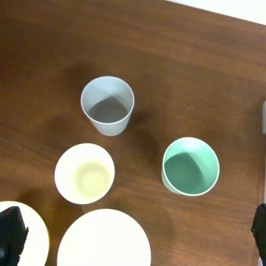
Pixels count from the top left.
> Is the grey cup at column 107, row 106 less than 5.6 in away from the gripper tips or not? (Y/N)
N
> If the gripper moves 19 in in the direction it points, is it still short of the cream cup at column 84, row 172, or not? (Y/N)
N
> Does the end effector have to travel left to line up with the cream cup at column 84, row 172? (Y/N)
Y
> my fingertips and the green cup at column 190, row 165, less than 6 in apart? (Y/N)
N
